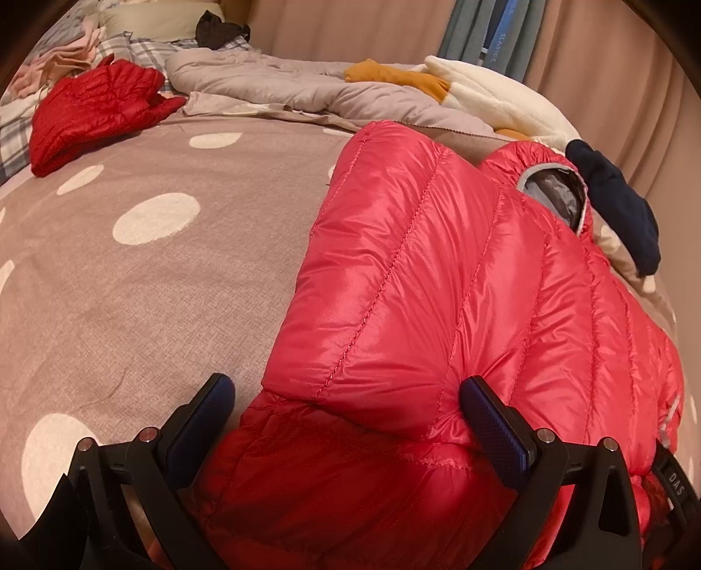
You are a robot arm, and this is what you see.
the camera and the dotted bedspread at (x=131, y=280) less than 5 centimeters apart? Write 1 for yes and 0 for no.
0

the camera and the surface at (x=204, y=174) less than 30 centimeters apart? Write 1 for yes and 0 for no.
1

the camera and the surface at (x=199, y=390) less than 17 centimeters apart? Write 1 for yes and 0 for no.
1

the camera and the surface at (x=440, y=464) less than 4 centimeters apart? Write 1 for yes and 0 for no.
0

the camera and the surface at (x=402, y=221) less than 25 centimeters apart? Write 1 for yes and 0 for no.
1

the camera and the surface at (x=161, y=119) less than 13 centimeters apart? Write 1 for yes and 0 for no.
0

